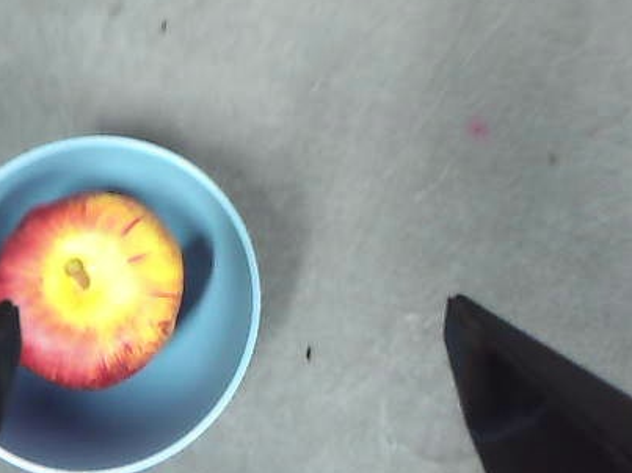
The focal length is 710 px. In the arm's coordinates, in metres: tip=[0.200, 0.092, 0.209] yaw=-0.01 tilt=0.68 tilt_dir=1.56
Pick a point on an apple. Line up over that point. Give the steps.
Apple: pixel (90, 263)
Going straight down, the gripper lands at: (231, 349)
Offset right in the picture ~ -0.050 m
Offset up in the picture ~ 0.028 m
Picture right, in the arm's axes = (cos(yaw), sin(yaw)) = (cos(-0.01), sin(-0.01)) = (1.000, -0.010)
Picture up, in the arm's axes = (-sin(yaw), cos(yaw)) = (0.010, 1.000)
Move = offset right * picture right + offset up * picture up = -0.050 * (1.000, -0.010) + 0.028 * (0.010, 1.000) = (-0.050, 0.029) m
New position = tip + move = (0.200, 0.092) + (-0.050, 0.029) = (0.150, 0.121) m
Length of the move = sqrt((-0.050)**2 + 0.029**2) = 0.058 m
Lined up to begin with (within 0.02 m)? 0.058 >= 0.02, so no
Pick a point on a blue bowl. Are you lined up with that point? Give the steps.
Blue bowl: pixel (66, 434)
Going straight down, the gripper lands at: (231, 349)
Offset right in the picture ~ -0.059 m
Offset up in the picture ~ -0.030 m
Picture right, in the arm's axes = (cos(yaw), sin(yaw)) = (cos(-0.01), sin(-0.01)) = (1.000, -0.010)
Picture up, in the arm's axes = (-sin(yaw), cos(yaw)) = (0.010, 1.000)
Move = offset right * picture right + offset up * picture up = -0.059 * (1.000, -0.010) + (-0.030) * (0.010, 1.000) = (-0.059, -0.029) m
New position = tip + move = (0.200, 0.092) + (-0.059, -0.029) = (0.141, 0.063) m
Length of the move = sqrt((-0.059)**2 + (-0.029)**2) = 0.066 m
Lined up (within 0.02 m)? 0.066 >= 0.02, so no
